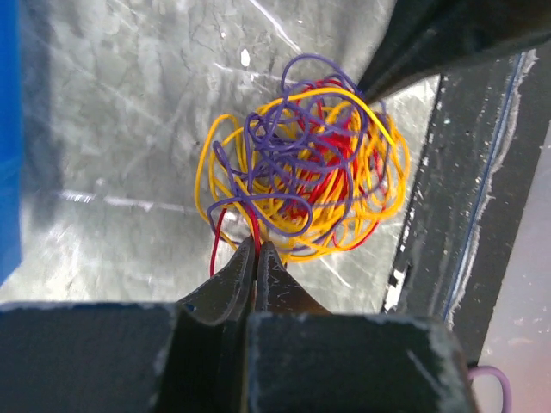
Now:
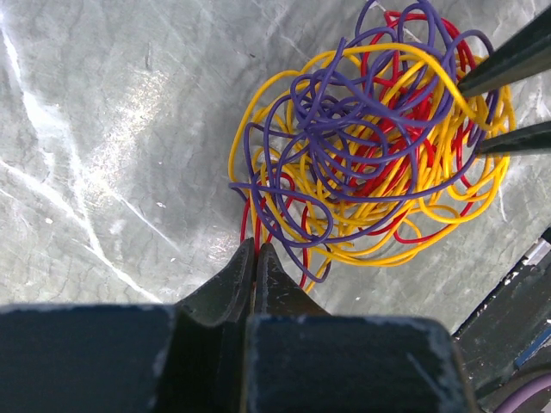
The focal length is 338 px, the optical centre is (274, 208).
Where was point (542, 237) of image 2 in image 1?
[389, 283]
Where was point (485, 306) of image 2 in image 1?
hidden
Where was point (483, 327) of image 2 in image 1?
hidden
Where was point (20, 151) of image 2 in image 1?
out of view
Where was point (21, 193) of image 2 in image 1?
out of view
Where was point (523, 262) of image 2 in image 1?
[385, 308]
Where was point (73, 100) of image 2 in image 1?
out of view
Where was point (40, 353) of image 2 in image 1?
on the gripper
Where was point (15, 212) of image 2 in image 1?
out of view
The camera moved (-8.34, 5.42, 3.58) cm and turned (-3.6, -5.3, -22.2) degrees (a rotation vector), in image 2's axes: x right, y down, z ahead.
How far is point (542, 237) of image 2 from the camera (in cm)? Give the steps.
Same point in image 1: (389, 283)
Lens distortion: small
With the camera's turn undone = (389, 283) rotated by (3.6, 5.3, 22.2) degrees = (388, 308)
Parallax in x = 388 − 542 = -154 px
Pixels from centre = 388 − 274 = 114 px
Depth = (focal length × move right − pixels from centre × move ahead) ÷ parallax = (338 × (-8.34) − 114 × 3.58) ÷ (-154) = (-2818.92 − 408.12) ÷ (-154) = -3227.04 ÷ (-154) = 21.0 cm
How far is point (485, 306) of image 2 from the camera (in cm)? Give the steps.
Same point in image 1: hidden, so can't triangulate
Depth by eye ≈ 21.8 cm
